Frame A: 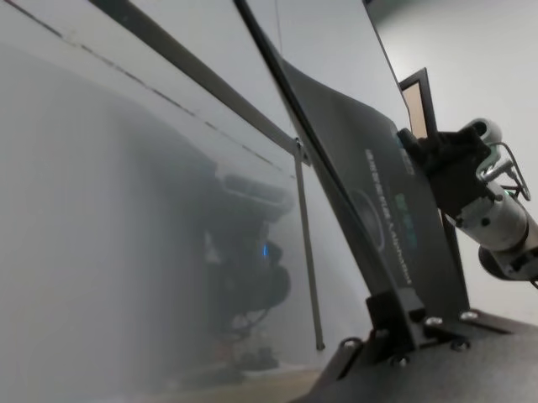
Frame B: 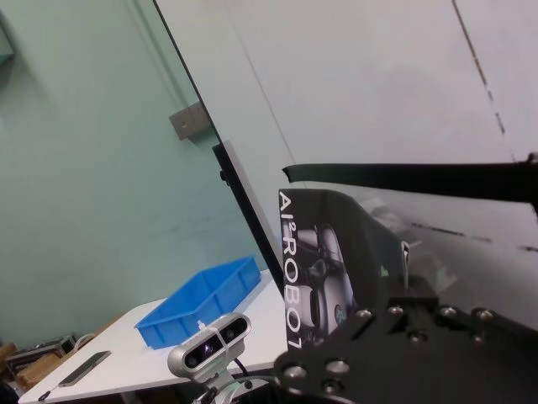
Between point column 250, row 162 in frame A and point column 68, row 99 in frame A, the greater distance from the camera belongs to point column 250, row 162 in frame A.
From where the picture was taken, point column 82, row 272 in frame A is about 180 mm away.
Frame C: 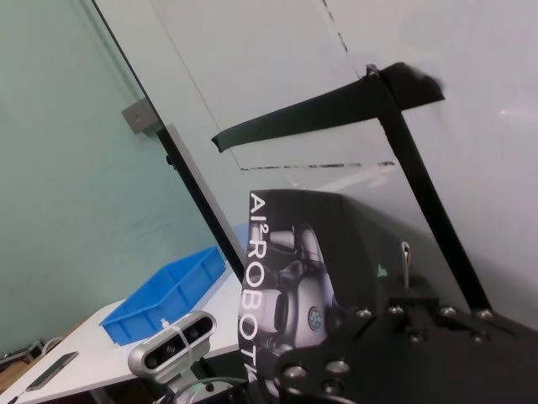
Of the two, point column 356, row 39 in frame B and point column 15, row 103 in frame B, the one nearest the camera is point column 356, row 39 in frame B.
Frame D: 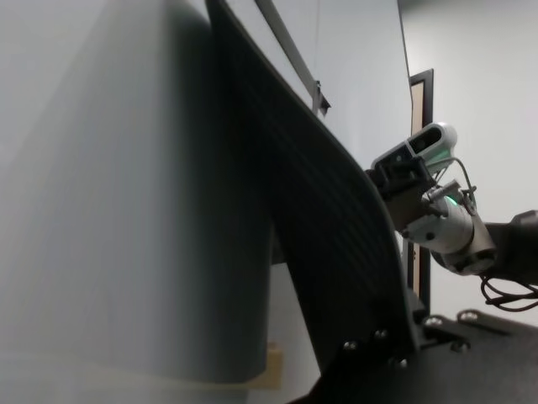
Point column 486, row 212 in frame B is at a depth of 205 mm.
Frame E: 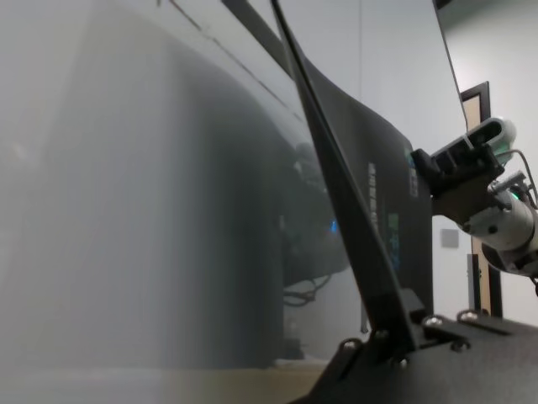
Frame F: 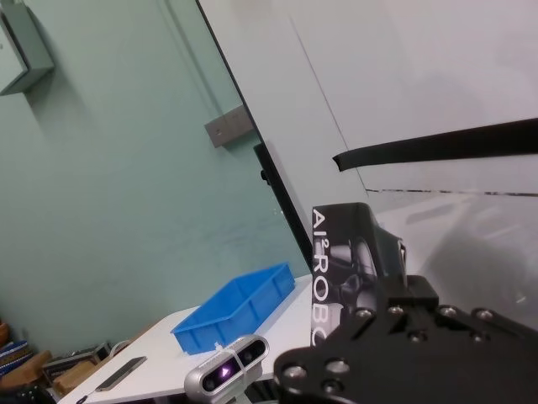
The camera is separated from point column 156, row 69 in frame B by 1582 mm.
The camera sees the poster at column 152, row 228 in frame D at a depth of 185 mm.
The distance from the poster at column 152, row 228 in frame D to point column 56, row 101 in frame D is 59 mm.
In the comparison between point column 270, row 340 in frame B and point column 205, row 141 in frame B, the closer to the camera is point column 270, row 340 in frame B.
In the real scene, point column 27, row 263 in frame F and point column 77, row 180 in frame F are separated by 597 mm, point to point.
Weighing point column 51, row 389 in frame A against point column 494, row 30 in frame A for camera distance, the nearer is point column 51, row 389 in frame A.
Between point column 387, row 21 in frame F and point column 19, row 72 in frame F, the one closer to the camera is point column 387, row 21 in frame F.
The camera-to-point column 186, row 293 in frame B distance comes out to 1635 mm.
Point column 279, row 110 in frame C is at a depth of 289 mm.
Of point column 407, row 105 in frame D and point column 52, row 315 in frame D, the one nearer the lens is point column 52, row 315 in frame D.
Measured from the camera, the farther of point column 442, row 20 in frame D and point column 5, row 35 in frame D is point column 442, row 20 in frame D.
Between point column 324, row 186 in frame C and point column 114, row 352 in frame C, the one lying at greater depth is point column 114, row 352 in frame C.
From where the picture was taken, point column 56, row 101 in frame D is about 141 mm away.
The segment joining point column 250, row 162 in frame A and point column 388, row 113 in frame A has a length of 791 mm.
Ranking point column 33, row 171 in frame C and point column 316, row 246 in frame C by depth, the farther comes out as point column 33, row 171 in frame C.
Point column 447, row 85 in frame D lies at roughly 2369 mm from the camera.
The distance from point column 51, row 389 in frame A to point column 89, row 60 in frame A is 122 mm.
